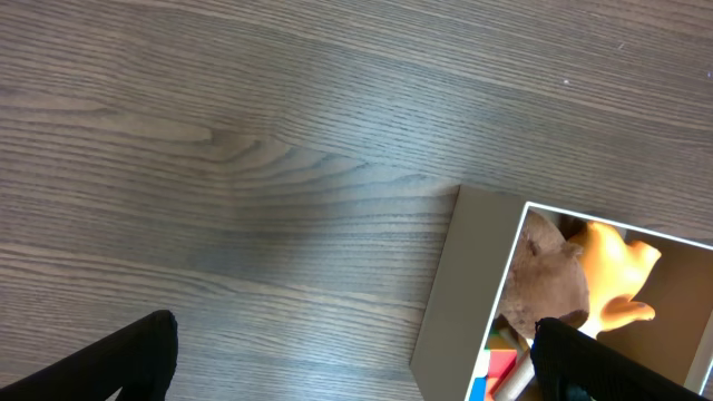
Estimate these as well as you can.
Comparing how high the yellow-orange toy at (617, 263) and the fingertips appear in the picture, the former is higher.
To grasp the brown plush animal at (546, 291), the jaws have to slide right.
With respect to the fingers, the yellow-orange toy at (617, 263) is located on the right.
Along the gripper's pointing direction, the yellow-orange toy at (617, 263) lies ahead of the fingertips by 169 mm.
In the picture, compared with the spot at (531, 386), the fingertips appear higher.
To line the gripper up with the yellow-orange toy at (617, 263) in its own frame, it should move 211 mm right and 101 mm down.
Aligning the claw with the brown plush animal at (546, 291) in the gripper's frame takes 125 mm right and 86 mm down.
